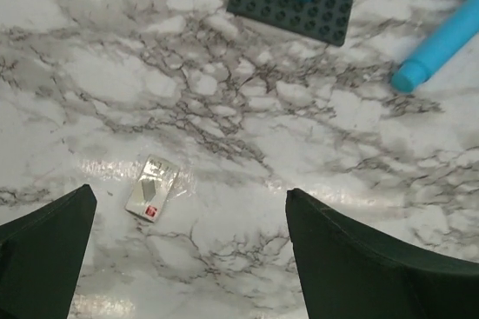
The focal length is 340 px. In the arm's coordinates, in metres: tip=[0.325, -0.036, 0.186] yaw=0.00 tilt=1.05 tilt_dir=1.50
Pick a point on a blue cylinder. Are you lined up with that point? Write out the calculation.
Blue cylinder: pixel (460, 28)
Spot straight below the gripper: (177, 203)
Error right in the picture: about 0.285 m
Error up in the picture: about 0.174 m
Picture right, in the arm's axes = (cos(yaw), sin(yaw)) = (cos(0.00), sin(0.00)) = (1.000, 0.000)
Picture up, in the arm's axes = (-sin(yaw), cos(yaw)) = (0.000, 1.000)
Move = error right * picture right + error up * picture up = 0.285 * (1.000, 0.000) + 0.174 * (0.000, 1.000) = (0.285, 0.174) m
Goal = tip + move = (0.325, -0.036) + (0.285, 0.174) = (0.610, 0.138) m
Distance to move = sqrt(0.285^2 + 0.174^2) = 0.334 m
Lined up (within 0.02 m)? 0.334 >= 0.02, so no
